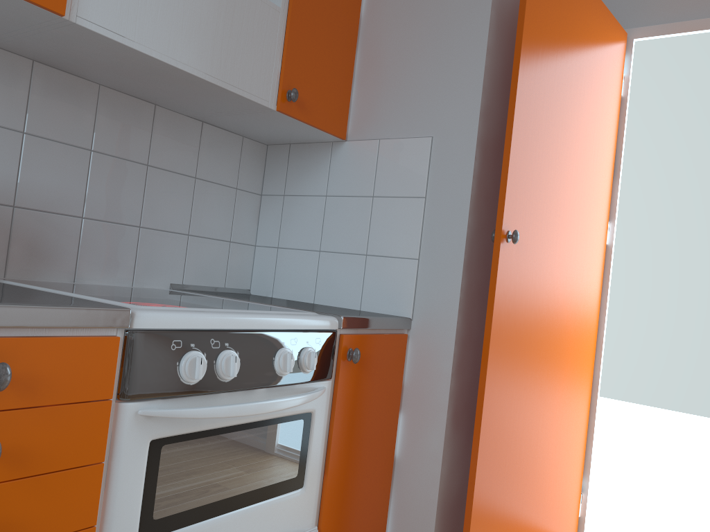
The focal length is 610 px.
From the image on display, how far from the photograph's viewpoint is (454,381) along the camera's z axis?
177 centimetres

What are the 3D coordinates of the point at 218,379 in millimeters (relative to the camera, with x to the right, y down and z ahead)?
(-228, 234, 1191)

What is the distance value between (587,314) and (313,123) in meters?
1.22

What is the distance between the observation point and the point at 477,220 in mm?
1813

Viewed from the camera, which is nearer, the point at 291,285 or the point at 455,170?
the point at 455,170

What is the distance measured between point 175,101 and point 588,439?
1.91 meters

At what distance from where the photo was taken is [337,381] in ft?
5.08

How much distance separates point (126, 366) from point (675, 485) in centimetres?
835

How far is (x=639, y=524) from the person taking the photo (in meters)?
6.03

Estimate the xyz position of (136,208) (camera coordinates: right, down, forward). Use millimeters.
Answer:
(-592, -149, 1814)

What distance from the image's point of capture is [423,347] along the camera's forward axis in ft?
5.92

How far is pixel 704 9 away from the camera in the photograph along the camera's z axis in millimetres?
2278

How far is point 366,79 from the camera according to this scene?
202cm

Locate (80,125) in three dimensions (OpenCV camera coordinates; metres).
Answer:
(-0.69, -0.36, 1.65)

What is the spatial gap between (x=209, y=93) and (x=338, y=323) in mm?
712

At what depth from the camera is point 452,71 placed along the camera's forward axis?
1834mm

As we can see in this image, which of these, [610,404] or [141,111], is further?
[610,404]

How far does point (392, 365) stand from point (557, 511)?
924 mm

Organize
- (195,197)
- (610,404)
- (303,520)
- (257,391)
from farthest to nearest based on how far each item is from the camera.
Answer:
(610,404)
(195,197)
(303,520)
(257,391)

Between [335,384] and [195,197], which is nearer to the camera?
[335,384]

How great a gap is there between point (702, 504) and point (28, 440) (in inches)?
313

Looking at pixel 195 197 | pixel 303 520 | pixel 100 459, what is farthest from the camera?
pixel 195 197

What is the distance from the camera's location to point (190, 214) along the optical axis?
1981mm
